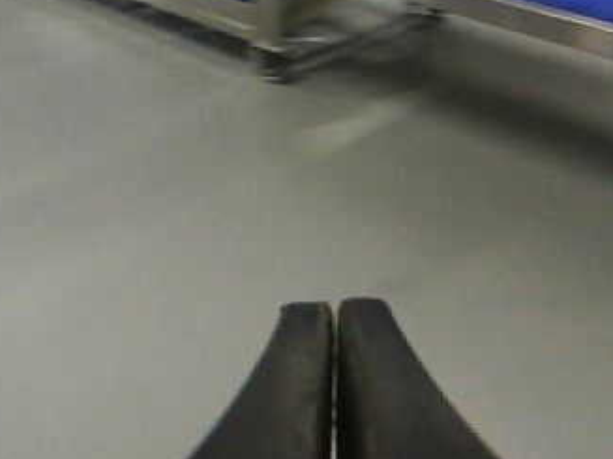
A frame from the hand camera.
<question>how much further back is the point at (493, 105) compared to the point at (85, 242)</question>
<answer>About 0.55 m</answer>
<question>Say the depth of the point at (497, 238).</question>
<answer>About 1.75 m</answer>
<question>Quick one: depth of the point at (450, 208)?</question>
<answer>About 1.84 m</answer>
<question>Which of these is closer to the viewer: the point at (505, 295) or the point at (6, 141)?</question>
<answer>The point at (505, 295)</answer>
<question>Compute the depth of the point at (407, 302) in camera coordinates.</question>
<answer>About 1.58 m</answer>
